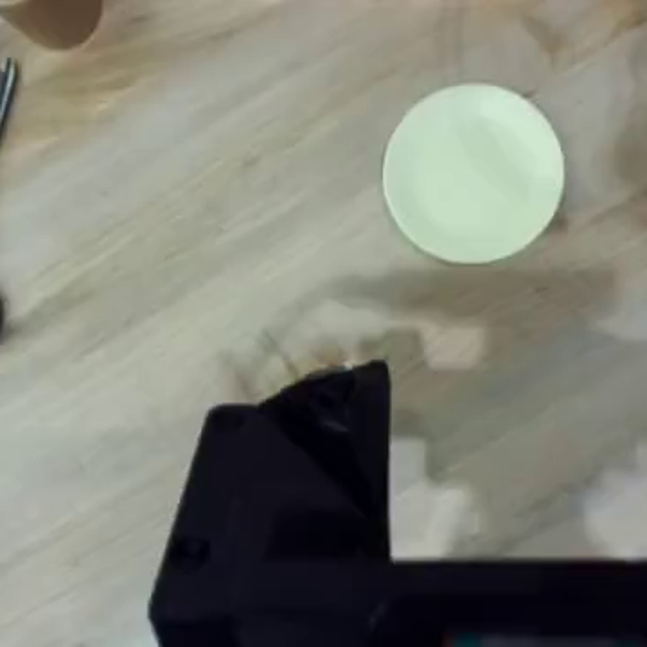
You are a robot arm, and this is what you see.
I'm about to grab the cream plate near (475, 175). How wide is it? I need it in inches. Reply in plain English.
The cream plate near (475, 175) is roughly 4.6 inches across.

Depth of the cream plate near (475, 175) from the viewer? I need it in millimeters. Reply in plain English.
The depth of the cream plate near (475, 175) is 420 millimeters.

